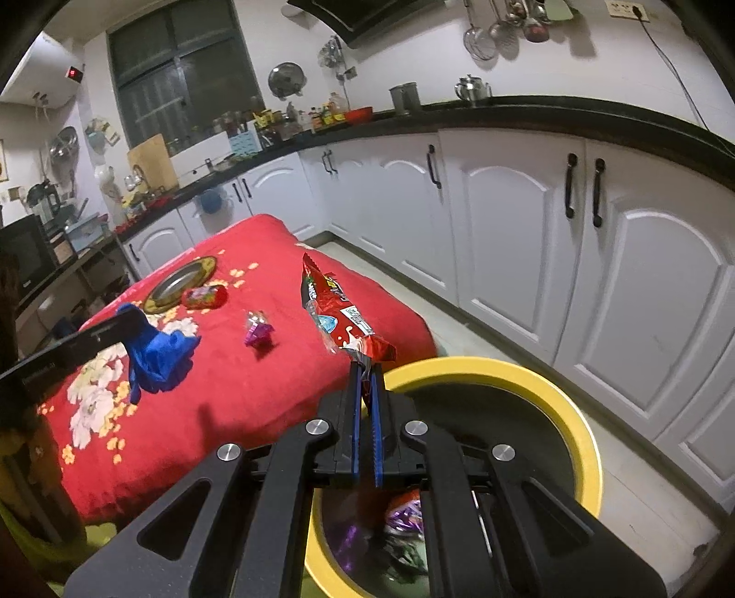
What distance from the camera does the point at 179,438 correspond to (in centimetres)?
21.0

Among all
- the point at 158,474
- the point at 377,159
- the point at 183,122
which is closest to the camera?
the point at 158,474

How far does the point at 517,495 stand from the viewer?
0.049m

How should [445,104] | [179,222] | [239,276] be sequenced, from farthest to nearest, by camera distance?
[179,222] > [445,104] > [239,276]

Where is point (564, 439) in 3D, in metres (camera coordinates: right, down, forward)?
(0.181, 0.126, 0.186)

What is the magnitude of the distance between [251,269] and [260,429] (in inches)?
11.76

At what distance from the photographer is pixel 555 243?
0.483 meters

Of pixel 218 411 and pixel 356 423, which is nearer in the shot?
pixel 356 423

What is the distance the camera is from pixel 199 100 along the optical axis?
59.80 inches

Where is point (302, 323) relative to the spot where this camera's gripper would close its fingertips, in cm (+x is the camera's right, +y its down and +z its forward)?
(-7.0, -1.2, 17.6)

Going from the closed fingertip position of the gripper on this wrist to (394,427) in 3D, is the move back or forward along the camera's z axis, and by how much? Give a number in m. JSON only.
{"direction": "back", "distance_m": 0.047}

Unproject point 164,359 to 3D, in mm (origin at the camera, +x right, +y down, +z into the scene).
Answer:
(-129, 37, 145)

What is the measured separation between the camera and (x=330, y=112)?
1653 mm

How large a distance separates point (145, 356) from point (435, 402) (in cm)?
28.3

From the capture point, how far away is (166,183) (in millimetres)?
1582

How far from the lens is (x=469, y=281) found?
2.717 feet

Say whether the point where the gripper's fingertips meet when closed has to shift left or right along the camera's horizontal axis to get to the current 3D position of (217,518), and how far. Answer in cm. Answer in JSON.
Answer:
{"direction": "left", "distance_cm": 3.4}

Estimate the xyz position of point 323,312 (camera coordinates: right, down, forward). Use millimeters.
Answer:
(-22, 5, 146)

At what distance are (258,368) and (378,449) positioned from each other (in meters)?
0.223

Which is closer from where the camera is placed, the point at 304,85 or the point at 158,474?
the point at 158,474

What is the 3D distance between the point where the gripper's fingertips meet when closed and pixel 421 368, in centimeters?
17.2

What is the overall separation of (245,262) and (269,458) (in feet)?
1.533

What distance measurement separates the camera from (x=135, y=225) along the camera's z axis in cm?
121.6

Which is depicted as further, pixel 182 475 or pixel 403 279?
pixel 403 279

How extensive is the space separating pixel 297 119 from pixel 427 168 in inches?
66.14

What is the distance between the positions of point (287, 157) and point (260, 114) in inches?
26.11

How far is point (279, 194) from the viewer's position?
1.603 meters
